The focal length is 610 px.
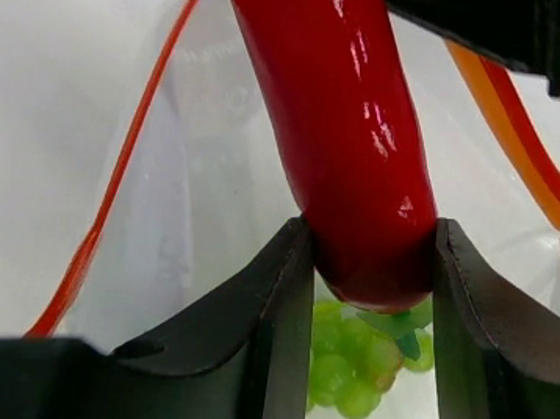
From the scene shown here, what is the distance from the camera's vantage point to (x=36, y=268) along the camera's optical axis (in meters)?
0.311

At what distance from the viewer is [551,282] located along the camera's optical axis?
37.1 centimetres

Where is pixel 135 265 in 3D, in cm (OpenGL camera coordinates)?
(-7.1, -2.7, -32.0)

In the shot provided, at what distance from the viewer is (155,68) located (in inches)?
13.07

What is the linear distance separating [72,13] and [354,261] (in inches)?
10.17

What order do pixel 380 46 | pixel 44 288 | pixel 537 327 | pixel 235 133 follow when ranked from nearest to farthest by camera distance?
pixel 537 327 → pixel 380 46 → pixel 44 288 → pixel 235 133

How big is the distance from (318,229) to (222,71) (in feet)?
0.737

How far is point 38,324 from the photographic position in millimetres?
307

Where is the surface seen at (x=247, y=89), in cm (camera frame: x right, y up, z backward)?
(-1.7, 6.7, -34.3)

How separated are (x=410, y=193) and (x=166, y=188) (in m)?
0.216

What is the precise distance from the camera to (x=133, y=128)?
0.326 m

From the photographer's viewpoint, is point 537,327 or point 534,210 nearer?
point 537,327

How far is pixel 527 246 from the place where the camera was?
0.370 meters

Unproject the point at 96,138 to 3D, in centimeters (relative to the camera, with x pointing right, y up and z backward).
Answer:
(-9.2, 3.7, -32.4)

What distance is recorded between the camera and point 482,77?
150mm

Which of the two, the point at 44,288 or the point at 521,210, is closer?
the point at 44,288

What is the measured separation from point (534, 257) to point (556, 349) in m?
0.326

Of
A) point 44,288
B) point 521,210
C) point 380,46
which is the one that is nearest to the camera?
point 380,46

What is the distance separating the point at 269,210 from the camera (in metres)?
0.337

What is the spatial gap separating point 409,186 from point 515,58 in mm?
41

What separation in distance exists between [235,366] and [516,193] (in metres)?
0.337

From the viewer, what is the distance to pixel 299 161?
132 millimetres

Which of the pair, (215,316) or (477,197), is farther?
(477,197)
